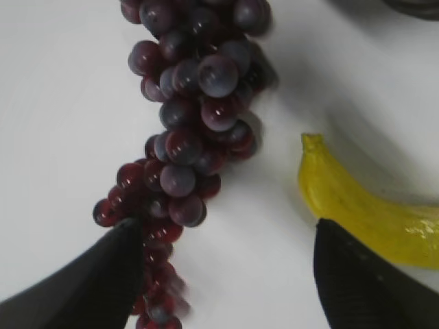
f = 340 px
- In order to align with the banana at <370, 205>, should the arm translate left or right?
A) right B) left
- A
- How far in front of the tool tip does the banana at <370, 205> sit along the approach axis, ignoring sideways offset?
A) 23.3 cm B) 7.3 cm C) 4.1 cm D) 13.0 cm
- B
